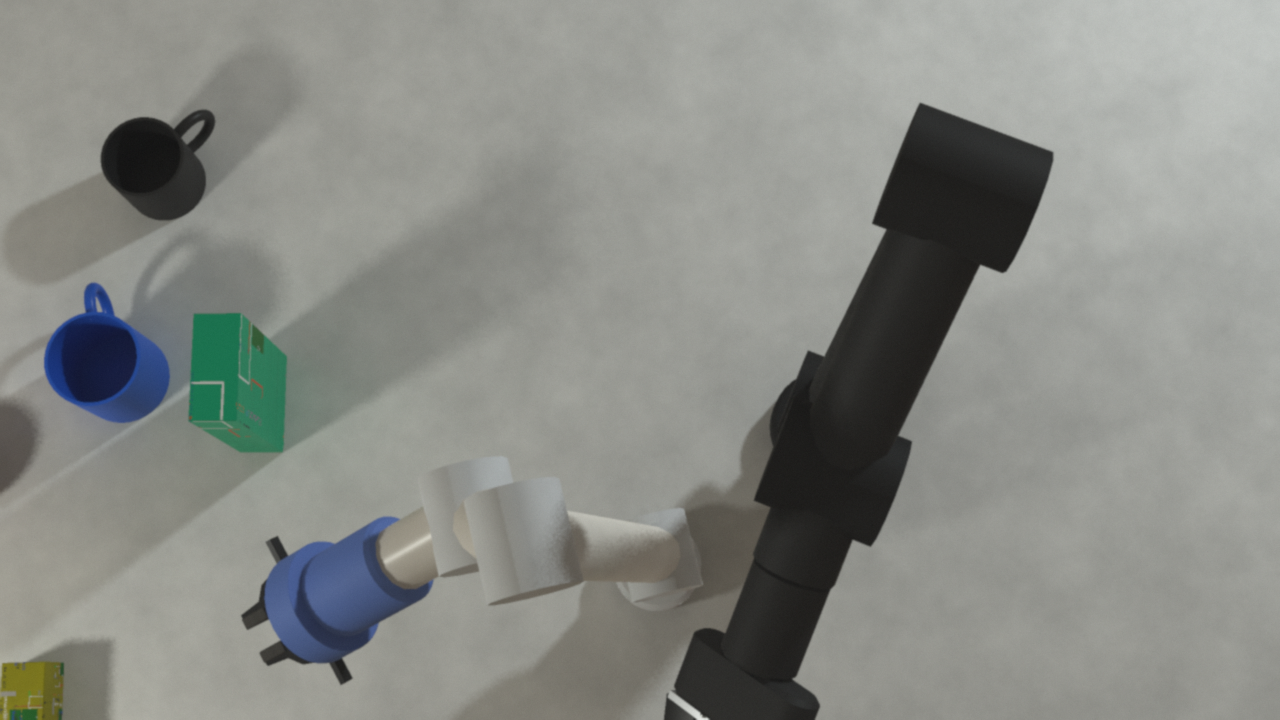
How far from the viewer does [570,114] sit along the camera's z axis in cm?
154.6

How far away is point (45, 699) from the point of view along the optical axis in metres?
1.40

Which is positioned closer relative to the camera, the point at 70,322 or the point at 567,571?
the point at 567,571

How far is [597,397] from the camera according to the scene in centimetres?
149.1

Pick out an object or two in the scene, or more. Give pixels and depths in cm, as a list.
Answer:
- mug (155, 162): 153.3 cm

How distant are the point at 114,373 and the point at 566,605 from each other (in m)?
0.47

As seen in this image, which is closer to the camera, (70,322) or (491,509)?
(491,509)

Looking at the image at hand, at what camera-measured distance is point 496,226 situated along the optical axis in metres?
1.52

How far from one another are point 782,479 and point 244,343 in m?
0.53

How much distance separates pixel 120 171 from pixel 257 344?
0.25m

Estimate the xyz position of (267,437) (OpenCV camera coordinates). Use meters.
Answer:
(-0.323, 0.067, 1.418)

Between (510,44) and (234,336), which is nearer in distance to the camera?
(234,336)

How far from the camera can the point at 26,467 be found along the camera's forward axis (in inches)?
58.24

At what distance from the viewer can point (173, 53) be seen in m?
1.56

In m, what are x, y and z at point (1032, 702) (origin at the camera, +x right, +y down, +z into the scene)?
(0.345, 0.301, 1.436)

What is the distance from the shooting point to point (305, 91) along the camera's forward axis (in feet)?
5.09

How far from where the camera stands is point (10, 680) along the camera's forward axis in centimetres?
139.5

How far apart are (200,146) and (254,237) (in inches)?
3.87
